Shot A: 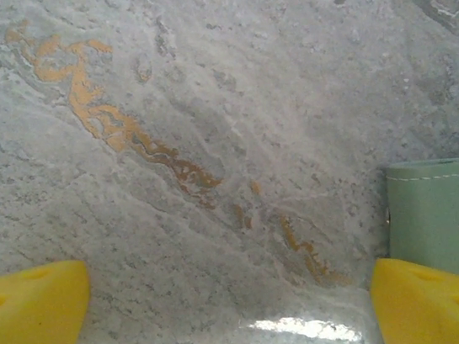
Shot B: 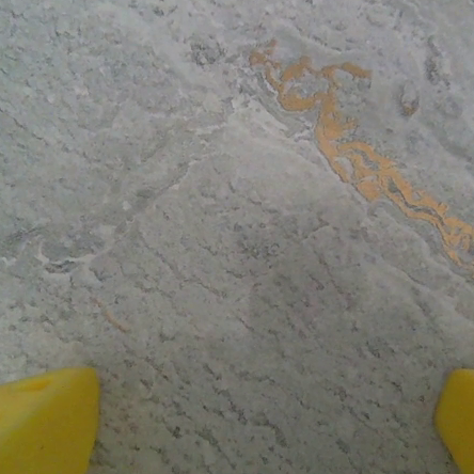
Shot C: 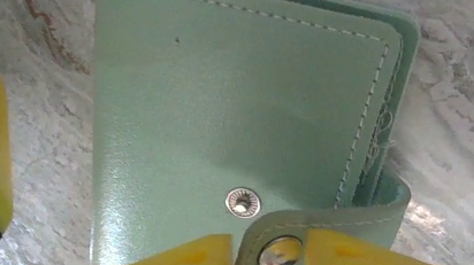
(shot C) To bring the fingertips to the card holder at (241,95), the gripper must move 0.007 m to the left, 0.025 m up and 0.024 m forward.
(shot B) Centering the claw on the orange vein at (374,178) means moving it 0.021 m to the right and 0.042 m up.
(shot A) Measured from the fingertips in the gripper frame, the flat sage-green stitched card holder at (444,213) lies 0.060 m to the right, 0.017 m up and 0.008 m forward.
